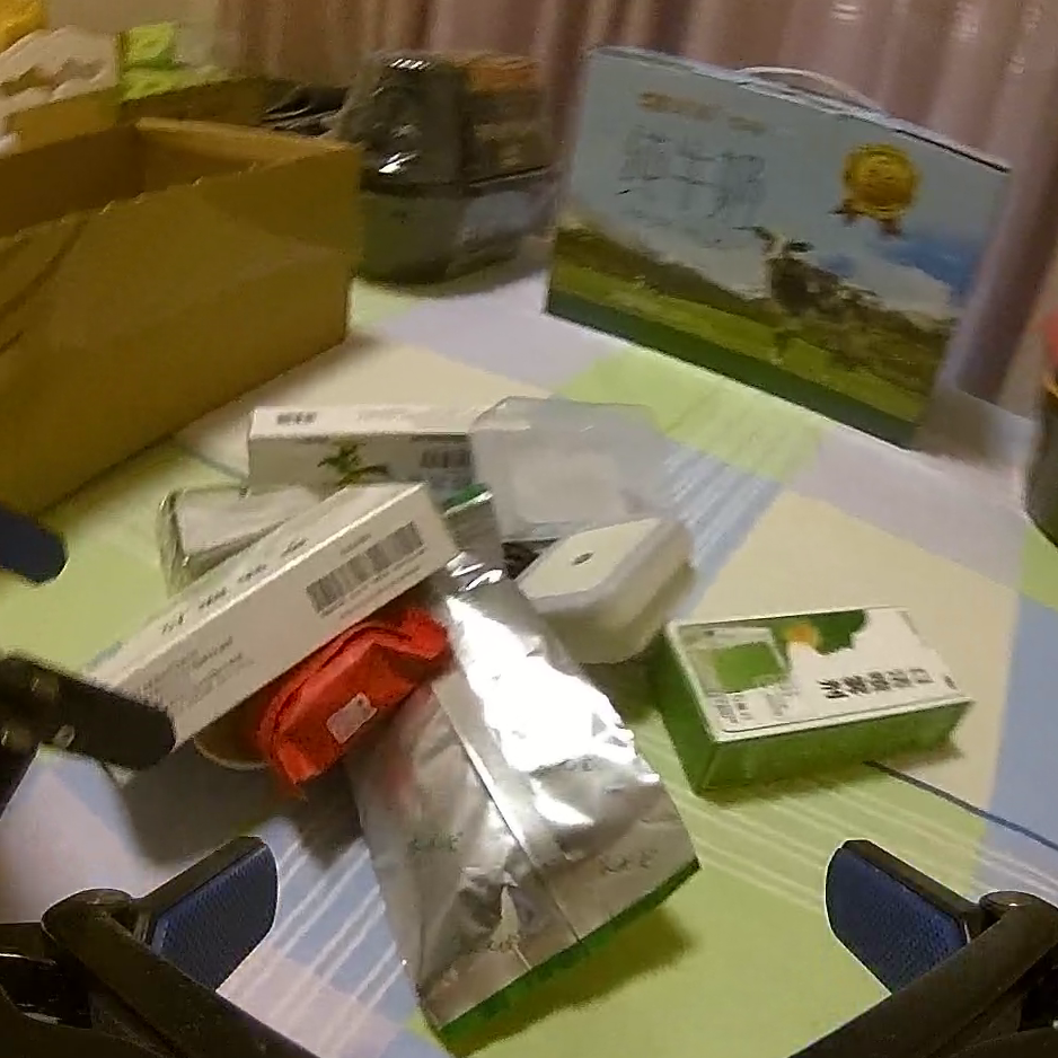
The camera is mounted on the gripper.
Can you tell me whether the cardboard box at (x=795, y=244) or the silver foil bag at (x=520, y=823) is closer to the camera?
The nearer one is the silver foil bag.
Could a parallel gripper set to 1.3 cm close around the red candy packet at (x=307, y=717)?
no
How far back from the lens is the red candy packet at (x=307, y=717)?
Roughly 22.3 cm.
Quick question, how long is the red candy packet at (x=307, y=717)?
I'd put the red candy packet at (x=307, y=717) at 6.2 cm.
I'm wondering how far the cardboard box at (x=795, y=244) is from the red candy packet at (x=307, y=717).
My estimate is 42.1 cm.
